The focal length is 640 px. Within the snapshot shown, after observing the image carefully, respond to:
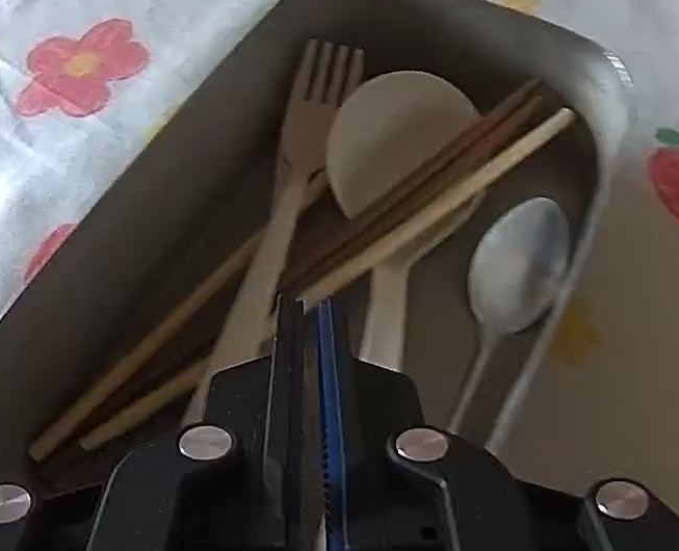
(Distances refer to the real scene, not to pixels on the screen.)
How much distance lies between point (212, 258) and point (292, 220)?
3.2 cm

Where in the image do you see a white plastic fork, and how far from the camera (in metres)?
[298,146], 0.221 metres

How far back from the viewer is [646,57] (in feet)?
0.820

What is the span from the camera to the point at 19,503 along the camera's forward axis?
6.9 cm

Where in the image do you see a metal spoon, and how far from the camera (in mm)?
(512, 258), 192 mm

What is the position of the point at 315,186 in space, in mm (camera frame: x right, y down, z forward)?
(-8, -30, 214)

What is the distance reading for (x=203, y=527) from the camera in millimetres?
75

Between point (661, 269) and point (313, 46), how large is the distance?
14.7cm

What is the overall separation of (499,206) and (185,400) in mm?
123

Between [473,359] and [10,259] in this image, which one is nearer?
[473,359]

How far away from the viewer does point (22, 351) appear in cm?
15.9

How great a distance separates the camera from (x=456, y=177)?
0.654ft

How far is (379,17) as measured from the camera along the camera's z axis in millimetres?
213

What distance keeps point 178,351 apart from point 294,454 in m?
0.113

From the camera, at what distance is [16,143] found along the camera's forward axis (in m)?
0.251

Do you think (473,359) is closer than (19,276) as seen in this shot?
Yes

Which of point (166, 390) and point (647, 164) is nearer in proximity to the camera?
point (166, 390)

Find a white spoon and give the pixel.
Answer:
(392,135)

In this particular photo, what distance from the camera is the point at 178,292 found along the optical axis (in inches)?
8.24

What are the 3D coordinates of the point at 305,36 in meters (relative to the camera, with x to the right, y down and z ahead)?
(-0.012, -0.084, 0.215)

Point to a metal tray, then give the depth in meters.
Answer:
(144,207), 0.182 meters
